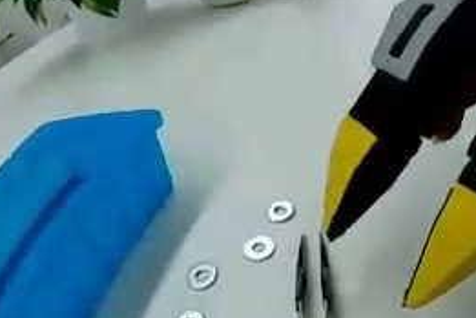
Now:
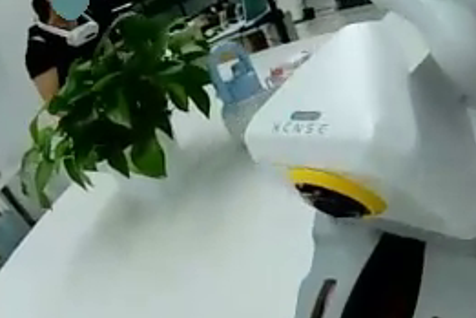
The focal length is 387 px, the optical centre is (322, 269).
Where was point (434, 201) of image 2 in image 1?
moved
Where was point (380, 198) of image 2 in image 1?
moved
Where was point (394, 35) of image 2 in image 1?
moved
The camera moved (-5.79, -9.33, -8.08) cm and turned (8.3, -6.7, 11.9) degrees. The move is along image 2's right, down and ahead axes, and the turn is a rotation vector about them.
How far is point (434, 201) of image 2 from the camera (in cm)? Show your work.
Match in image 1: it moved, so can't triangulate
Depth by eye ≈ 9.3 cm
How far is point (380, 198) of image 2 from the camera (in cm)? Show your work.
Match in image 1: it moved, so can't triangulate
Depth by eye ≈ 9.9 cm
